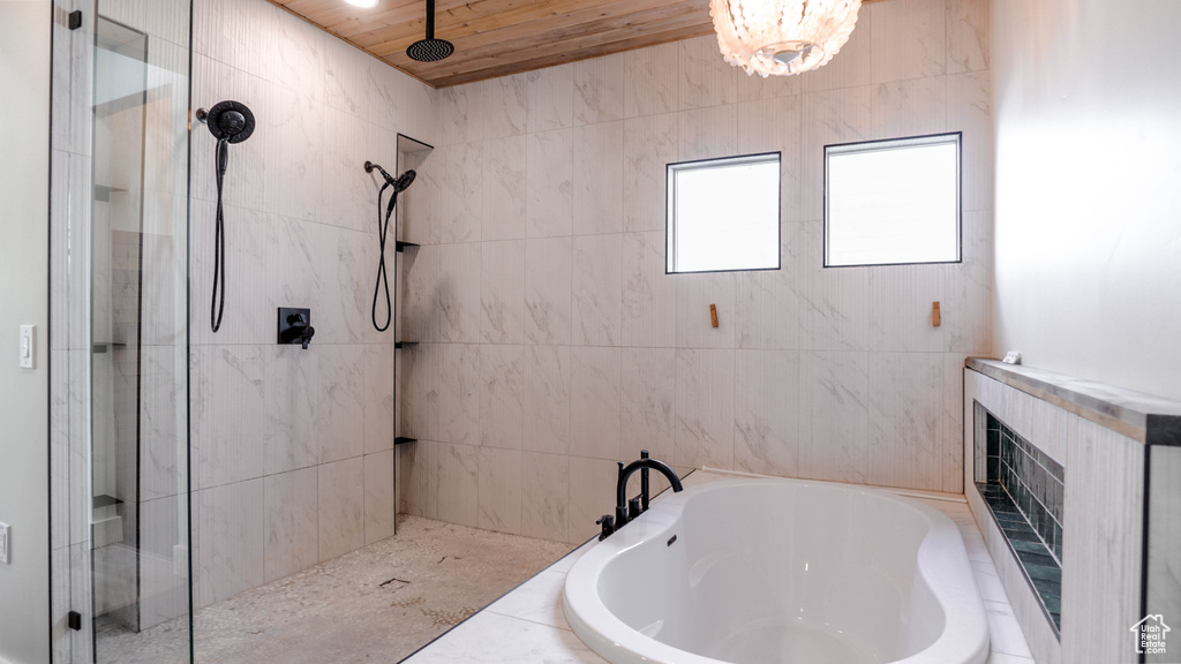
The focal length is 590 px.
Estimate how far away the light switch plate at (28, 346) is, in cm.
178.4
